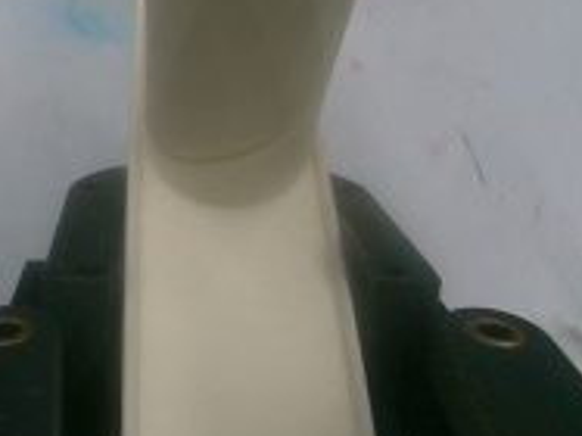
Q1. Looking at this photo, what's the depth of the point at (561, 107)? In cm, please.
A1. 26.9

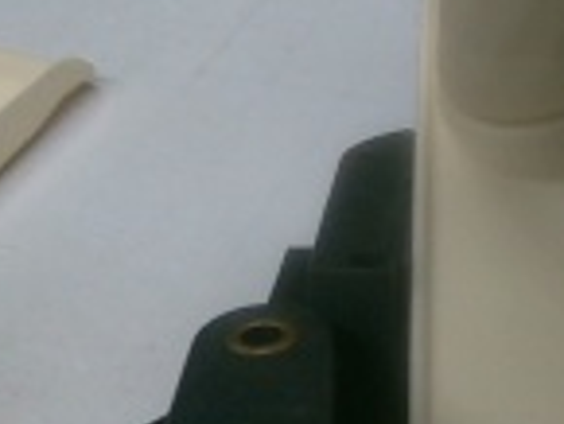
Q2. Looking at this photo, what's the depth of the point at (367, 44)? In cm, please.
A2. 27.8

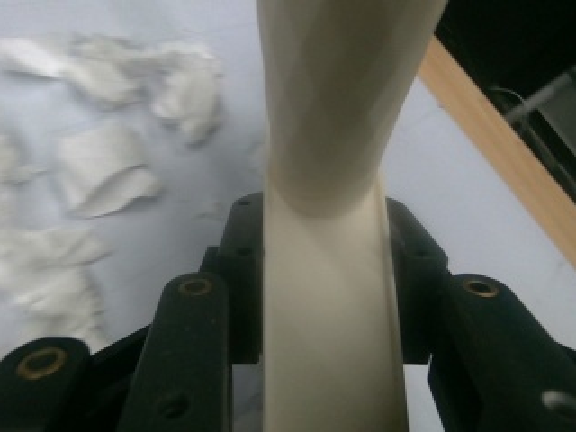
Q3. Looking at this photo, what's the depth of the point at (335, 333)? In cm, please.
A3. 7.6

